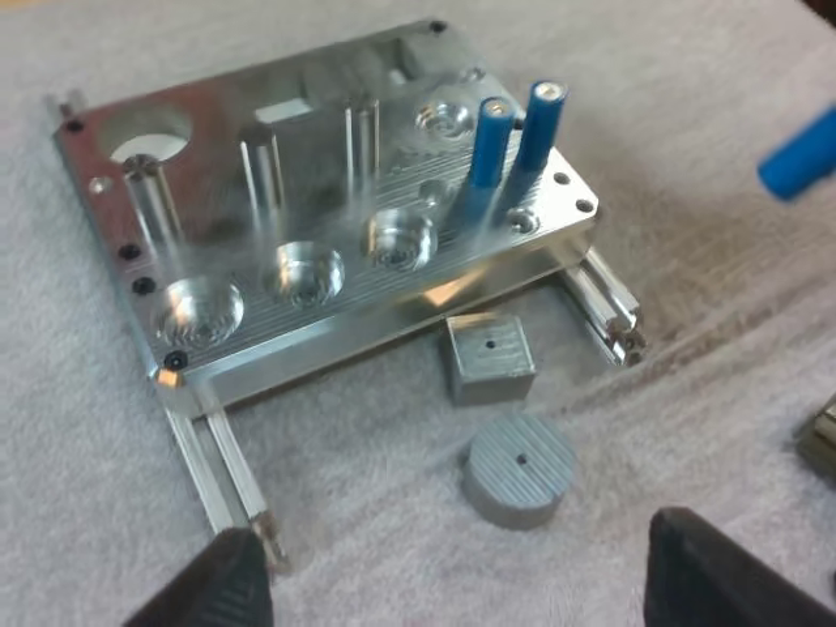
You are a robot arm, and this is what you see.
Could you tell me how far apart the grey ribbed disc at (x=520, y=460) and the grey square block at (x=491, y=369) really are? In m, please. 0.049
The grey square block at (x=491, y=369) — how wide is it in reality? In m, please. 0.042
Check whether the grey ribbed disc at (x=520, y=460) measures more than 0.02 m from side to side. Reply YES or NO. YES
